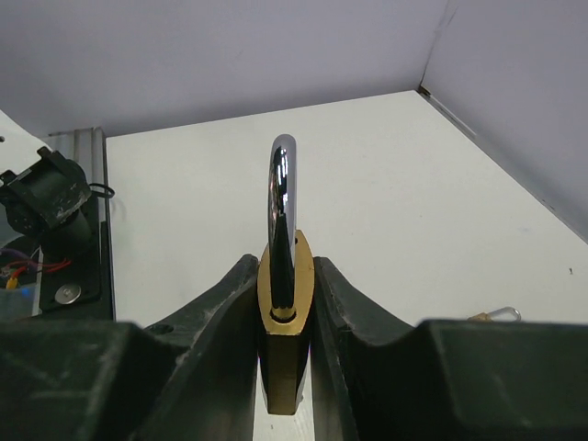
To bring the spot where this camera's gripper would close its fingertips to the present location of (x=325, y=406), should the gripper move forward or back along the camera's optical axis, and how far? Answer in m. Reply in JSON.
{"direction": "back", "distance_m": 0.060}

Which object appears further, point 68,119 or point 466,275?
point 68,119

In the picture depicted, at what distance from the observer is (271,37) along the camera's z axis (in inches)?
27.37

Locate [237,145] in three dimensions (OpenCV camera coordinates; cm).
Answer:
(-10.4, -13.8, 69.1)

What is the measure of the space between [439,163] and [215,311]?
68.7 cm

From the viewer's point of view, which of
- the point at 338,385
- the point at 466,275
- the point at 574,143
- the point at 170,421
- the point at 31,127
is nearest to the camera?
the point at 170,421

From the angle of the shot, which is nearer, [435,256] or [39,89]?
[435,256]

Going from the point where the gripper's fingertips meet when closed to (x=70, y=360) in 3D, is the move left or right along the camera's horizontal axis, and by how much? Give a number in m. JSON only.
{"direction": "left", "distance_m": 0.017}

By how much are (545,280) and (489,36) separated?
18.82 inches

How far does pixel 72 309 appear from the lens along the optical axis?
442mm

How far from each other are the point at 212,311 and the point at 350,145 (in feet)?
2.171

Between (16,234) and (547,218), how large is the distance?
84.2 centimetres

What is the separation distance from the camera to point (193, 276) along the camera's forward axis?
0.491 m

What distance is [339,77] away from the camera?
32.06 inches

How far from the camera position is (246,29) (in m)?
0.667

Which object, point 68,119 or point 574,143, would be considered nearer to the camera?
point 574,143

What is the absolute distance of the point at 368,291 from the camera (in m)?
0.488

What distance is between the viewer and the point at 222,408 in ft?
0.231

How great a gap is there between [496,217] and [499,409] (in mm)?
657

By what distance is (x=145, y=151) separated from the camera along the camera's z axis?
2.184ft

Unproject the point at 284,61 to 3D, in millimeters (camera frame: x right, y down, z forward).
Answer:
(-15, -322, 739)

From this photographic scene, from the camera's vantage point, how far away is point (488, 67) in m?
0.711

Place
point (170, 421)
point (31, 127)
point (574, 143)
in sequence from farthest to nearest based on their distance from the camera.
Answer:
1. point (31, 127)
2. point (574, 143)
3. point (170, 421)

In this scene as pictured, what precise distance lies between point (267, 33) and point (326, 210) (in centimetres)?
37.0

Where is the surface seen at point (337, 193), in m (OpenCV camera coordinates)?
(0.078, -0.041, 0.616)

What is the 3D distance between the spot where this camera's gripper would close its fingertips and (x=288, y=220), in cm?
5.9

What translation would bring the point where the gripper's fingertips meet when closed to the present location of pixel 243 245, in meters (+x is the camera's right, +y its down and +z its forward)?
(-0.069, 0.022, 0.380)
